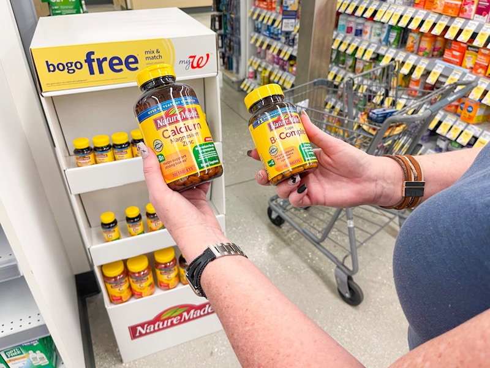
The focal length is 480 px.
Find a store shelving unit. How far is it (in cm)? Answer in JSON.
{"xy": [129, 172], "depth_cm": 132.5}
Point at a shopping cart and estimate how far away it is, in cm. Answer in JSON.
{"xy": [369, 141], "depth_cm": 188.8}
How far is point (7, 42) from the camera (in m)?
1.257
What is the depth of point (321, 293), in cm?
192.2
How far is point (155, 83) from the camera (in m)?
1.009
